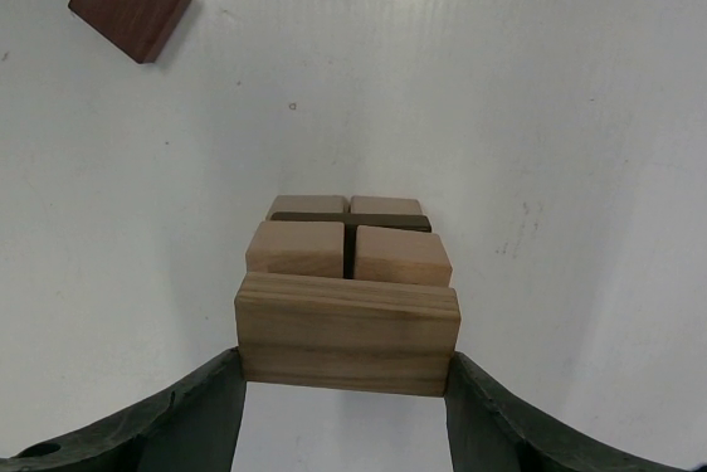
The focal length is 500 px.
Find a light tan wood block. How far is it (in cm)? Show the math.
Location: (356, 335)
Endpoints: (237, 325), (454, 343)
Size in the image = sqrt((454 - 237)^2 + (343 - 325)^2) = 218 px
Real size ≈ 6.1 cm
Depth = focal length * real size / size in the image = 500 * 6.1 / 218 = 14.0 cm
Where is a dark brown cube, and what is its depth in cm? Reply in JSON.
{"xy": [139, 24], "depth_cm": 17.3}
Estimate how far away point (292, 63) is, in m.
0.192
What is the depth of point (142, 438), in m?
0.081
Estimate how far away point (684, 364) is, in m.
0.260
